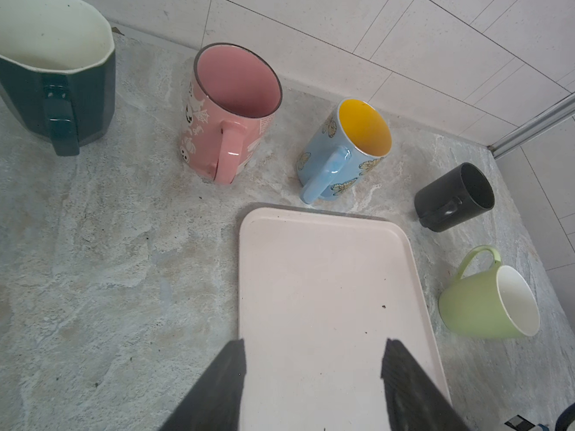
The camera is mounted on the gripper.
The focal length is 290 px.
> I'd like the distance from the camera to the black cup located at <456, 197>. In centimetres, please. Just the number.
45.2
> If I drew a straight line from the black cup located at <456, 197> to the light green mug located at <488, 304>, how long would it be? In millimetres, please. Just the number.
149
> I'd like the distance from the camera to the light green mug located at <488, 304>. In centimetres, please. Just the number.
36.9
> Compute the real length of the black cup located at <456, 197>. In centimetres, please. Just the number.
12.7
